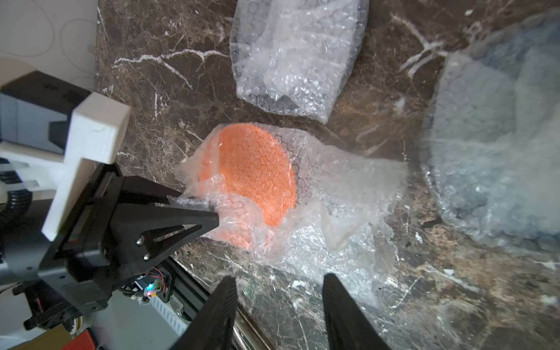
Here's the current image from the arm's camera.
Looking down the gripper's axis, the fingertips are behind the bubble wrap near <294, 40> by 16.2 cm.
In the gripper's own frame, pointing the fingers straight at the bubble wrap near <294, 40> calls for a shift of 1.3 cm right and 11.1 cm up.
